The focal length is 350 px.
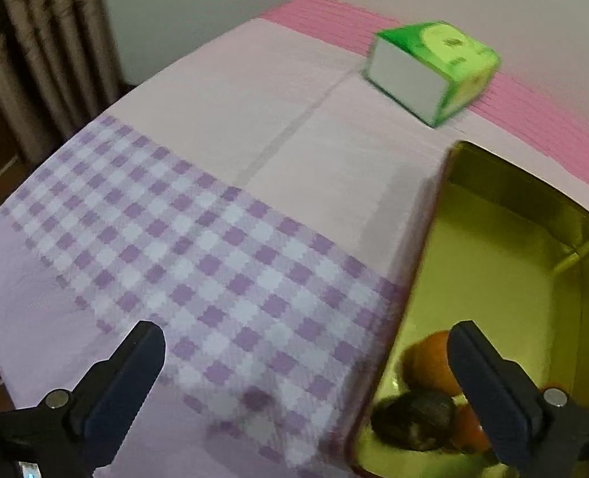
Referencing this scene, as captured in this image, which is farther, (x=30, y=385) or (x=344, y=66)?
(x=344, y=66)

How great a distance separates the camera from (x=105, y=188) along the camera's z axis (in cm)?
24.6

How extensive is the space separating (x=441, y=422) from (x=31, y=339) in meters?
0.255

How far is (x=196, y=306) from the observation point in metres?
0.206

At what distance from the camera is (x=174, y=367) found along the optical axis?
0.609ft

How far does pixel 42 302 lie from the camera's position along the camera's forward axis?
0.193 metres

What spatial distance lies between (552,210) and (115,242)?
34.3 cm

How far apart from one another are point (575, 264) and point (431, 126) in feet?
0.638

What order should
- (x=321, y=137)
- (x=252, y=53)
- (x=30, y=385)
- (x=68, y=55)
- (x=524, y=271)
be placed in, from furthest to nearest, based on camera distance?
(x=68, y=55)
(x=252, y=53)
(x=321, y=137)
(x=524, y=271)
(x=30, y=385)

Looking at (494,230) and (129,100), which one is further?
(129,100)

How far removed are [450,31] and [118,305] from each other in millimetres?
410

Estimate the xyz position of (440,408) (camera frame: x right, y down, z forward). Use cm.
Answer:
(7.4, 8.7, 15.1)

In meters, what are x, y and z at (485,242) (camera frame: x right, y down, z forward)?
(0.150, 0.004, 0.243)

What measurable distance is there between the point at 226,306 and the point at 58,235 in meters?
0.146

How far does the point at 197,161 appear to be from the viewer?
0.263 m

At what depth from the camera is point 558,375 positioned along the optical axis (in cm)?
19.1

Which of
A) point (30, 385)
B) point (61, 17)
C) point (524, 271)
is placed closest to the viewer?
point (30, 385)

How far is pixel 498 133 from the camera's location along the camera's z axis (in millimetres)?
324

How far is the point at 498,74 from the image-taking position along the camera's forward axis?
393 millimetres

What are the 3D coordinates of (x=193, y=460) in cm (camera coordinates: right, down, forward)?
(-5.7, 12.4, 16.0)

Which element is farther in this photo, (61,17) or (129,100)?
(61,17)

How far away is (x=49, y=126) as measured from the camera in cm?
83.5

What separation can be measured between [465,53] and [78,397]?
38.7cm
